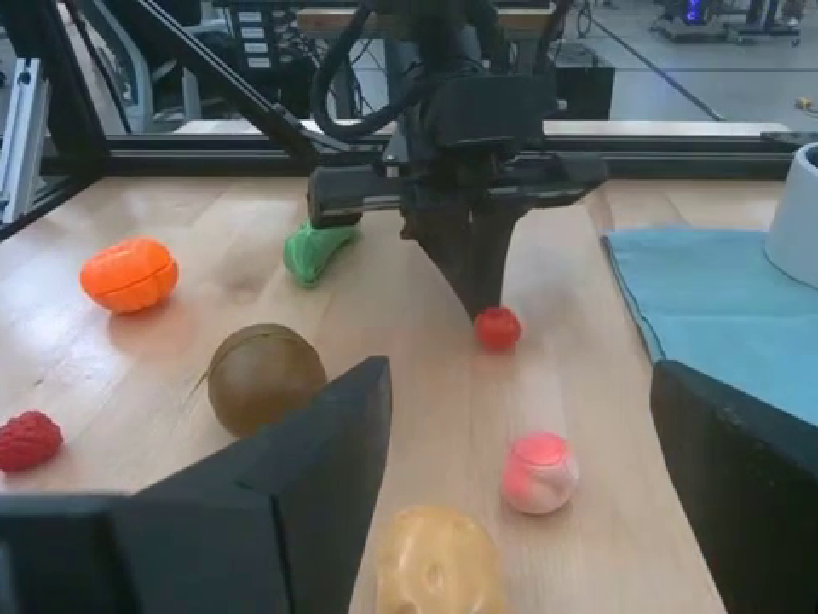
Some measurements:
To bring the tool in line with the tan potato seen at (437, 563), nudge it left.
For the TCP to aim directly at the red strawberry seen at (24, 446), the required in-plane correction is 0.209 m to the left and 0.089 m down.
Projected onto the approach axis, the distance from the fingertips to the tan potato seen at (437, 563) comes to 0.041 m.
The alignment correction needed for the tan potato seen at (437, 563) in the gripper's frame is 0.022 m to the left and 0.085 m down.
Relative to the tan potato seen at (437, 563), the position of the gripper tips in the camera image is higher.
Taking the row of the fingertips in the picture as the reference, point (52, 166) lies above it.
